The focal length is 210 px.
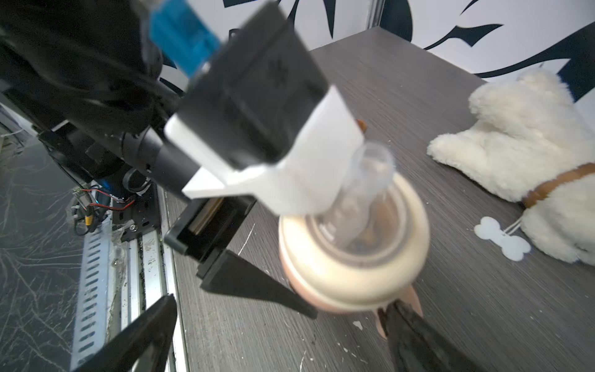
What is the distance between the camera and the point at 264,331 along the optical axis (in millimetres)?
245

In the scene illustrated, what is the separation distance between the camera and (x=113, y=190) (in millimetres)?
332

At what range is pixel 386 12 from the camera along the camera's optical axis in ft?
2.118

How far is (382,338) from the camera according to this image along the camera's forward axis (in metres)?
0.230

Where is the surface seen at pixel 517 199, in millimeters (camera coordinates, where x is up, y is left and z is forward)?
(-14, -296, 267)

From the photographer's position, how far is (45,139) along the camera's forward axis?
0.255 meters

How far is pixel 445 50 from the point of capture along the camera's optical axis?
0.541 meters

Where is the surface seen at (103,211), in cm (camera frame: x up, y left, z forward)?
(-3.7, 29.5, 33.7)

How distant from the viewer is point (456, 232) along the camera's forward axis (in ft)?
0.933

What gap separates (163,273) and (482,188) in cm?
48.7

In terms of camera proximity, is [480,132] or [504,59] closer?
[480,132]

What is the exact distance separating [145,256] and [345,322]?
292 mm

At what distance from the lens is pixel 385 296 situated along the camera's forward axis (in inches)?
2.78

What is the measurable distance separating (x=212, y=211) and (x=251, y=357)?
19.9 centimetres

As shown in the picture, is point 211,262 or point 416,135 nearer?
point 211,262

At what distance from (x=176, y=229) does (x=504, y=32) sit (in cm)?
69.3

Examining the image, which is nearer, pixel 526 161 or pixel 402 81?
pixel 526 161

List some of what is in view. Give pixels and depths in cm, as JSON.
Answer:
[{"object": "white plush dog", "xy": [515, 144], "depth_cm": 26.0}]
